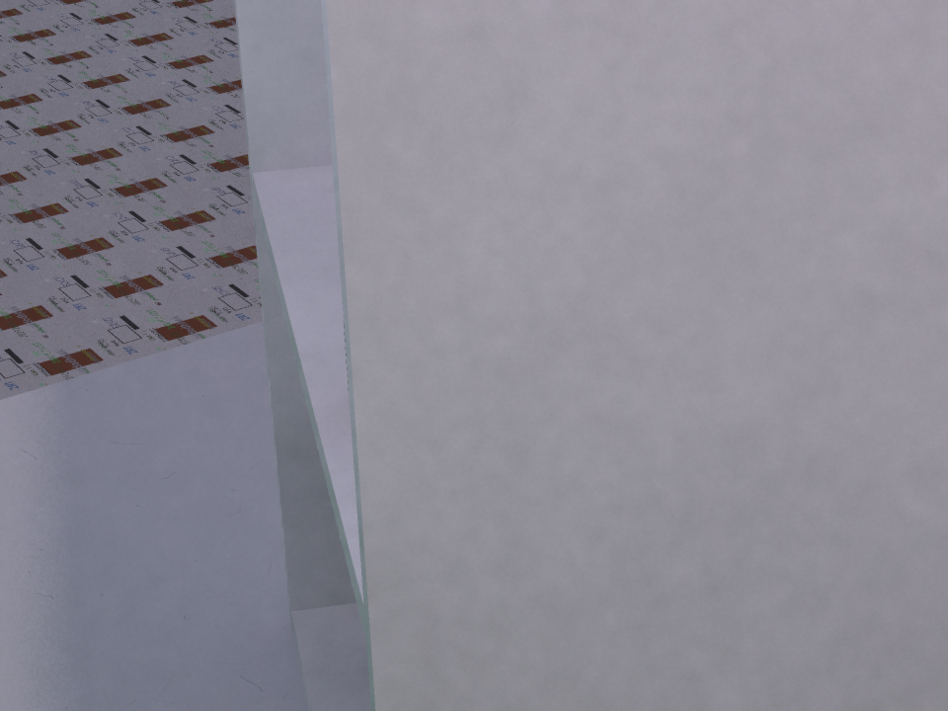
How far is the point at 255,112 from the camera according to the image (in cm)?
115.2

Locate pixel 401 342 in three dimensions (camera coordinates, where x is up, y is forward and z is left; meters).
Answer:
(0.005, 0.707, 0.025)

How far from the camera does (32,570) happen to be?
138.2cm

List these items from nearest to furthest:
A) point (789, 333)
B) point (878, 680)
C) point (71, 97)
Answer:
point (789, 333) → point (878, 680) → point (71, 97)

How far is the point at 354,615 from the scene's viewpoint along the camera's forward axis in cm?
129.3

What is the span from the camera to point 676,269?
0.714m

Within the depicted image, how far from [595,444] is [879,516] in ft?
0.384

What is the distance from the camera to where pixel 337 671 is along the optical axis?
124.1 cm

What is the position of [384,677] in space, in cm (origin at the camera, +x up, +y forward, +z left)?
(-11.8, 76.6, 3.3)

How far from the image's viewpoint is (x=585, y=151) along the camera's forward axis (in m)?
0.689

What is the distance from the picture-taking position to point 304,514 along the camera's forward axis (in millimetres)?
1271

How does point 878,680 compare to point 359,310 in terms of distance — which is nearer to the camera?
point 359,310

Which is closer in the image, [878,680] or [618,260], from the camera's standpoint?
[618,260]

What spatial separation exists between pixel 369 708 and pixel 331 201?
298 mm

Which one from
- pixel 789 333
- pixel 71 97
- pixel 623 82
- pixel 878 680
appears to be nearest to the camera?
pixel 623 82

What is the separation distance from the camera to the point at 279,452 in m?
1.249

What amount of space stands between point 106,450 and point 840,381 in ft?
2.874

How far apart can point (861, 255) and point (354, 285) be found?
178 millimetres

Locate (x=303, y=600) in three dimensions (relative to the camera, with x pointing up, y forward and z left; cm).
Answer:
(-15.2, 129.8, 10.6)

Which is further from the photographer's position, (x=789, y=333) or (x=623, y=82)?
(x=789, y=333)

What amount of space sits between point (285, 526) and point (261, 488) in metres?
0.199

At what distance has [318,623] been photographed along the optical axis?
1.287 metres

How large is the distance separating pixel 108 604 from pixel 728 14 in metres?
0.785
